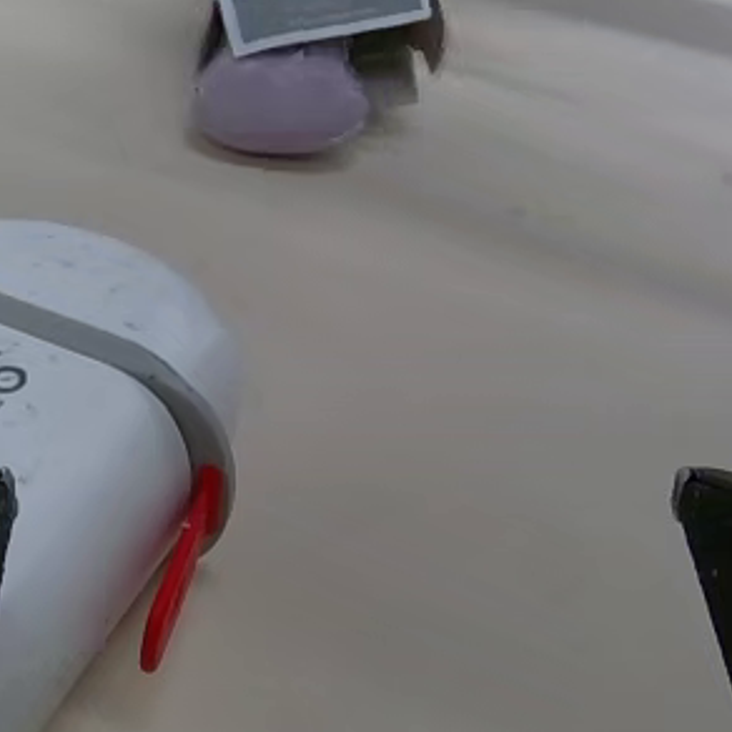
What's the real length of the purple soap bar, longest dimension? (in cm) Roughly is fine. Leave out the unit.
5
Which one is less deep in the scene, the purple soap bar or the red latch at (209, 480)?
red latch
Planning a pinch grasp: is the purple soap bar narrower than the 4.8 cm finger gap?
yes
